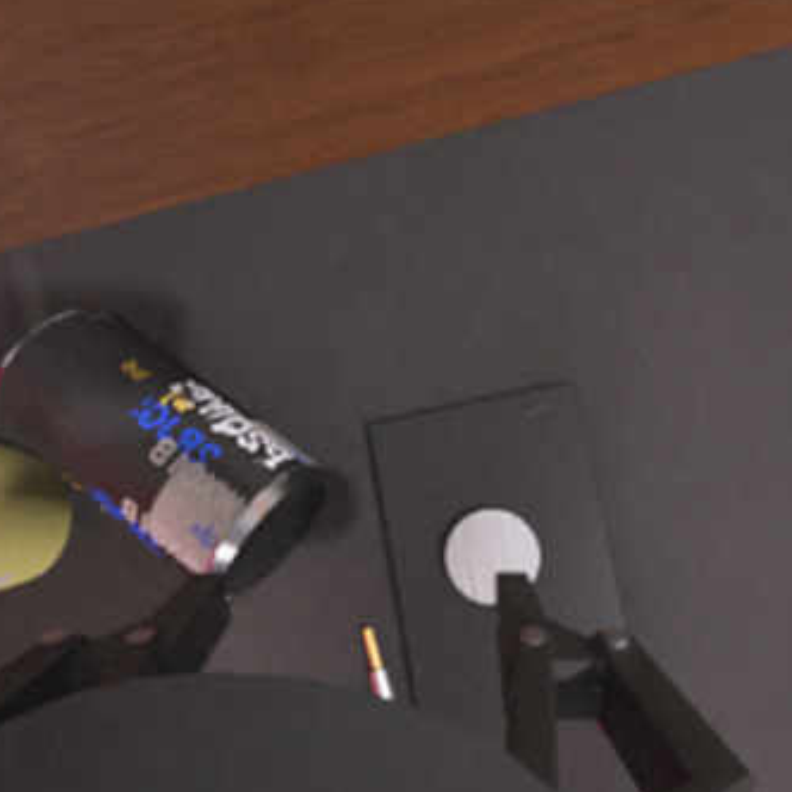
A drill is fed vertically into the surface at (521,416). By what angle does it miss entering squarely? 0 degrees.
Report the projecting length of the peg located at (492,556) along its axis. 8 mm.
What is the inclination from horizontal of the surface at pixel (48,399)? 5 degrees.
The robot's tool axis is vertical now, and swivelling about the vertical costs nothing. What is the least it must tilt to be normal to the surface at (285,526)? 90 degrees.
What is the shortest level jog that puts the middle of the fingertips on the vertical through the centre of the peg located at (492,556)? 17 mm.
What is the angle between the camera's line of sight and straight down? 18 degrees.
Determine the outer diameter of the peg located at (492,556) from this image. 38 mm.
